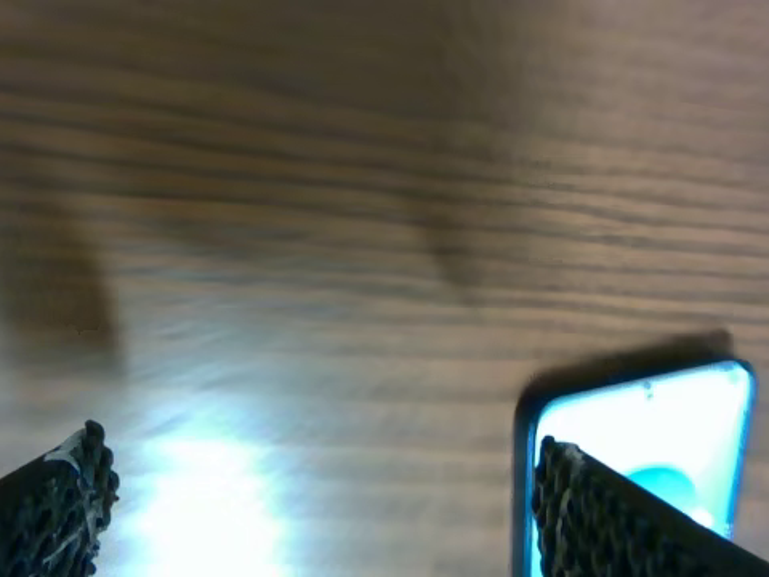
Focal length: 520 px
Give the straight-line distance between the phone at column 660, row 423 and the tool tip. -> ~11.4 centimeters
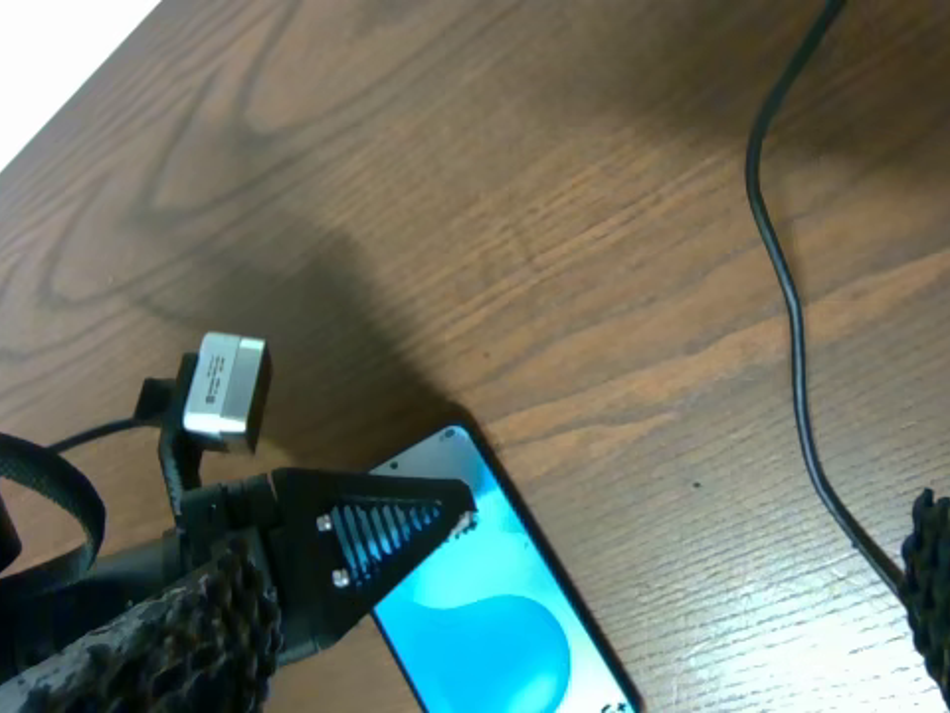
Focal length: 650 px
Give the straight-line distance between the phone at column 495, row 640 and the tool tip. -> ~22.8 centimeters
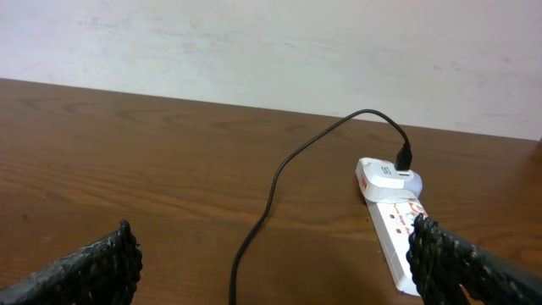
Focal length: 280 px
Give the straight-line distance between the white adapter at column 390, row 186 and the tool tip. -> ~27.4 centimeters
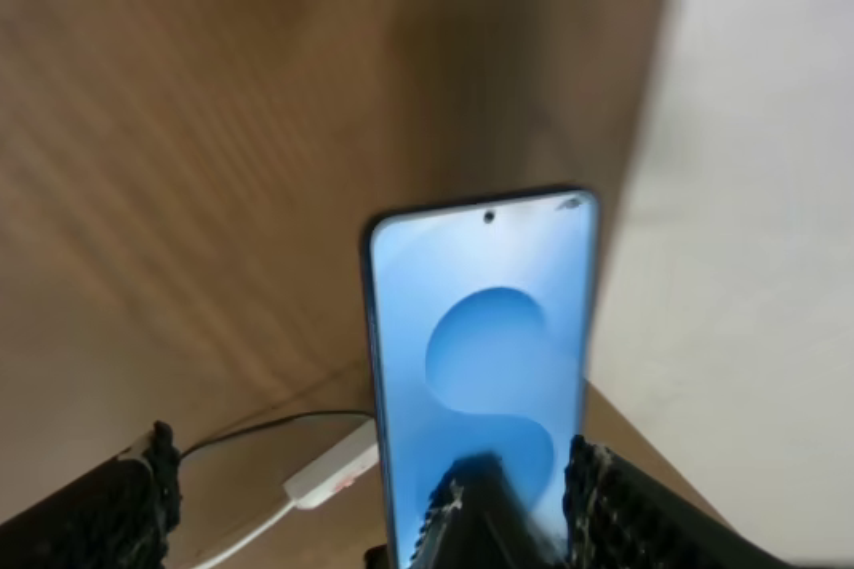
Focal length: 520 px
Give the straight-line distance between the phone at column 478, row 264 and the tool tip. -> ~7.9 centimeters
